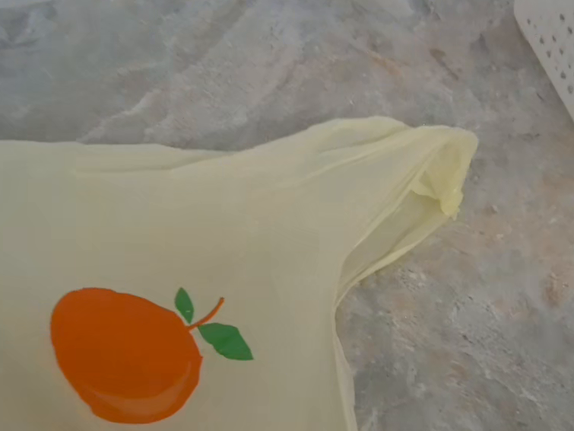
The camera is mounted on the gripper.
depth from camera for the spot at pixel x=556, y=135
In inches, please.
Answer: 13.8 in
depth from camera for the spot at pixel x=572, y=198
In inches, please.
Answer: 12.8 in
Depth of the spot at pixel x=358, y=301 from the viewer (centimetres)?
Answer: 28.1 cm
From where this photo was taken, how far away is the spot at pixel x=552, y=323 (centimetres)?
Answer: 28.1 cm
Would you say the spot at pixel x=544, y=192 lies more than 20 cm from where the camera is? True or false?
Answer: True
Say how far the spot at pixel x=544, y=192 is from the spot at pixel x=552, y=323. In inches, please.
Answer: 3.4 in
